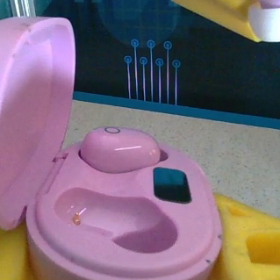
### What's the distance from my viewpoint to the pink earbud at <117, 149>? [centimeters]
8 centimeters.

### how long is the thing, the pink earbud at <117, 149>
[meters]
0.02 meters.

